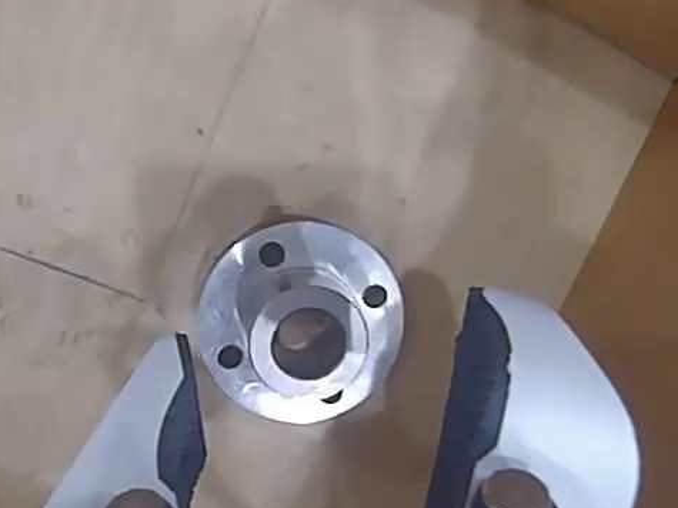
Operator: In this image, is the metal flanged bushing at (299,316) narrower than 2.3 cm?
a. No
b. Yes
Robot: a
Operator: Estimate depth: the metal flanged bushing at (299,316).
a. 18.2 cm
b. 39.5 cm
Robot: a
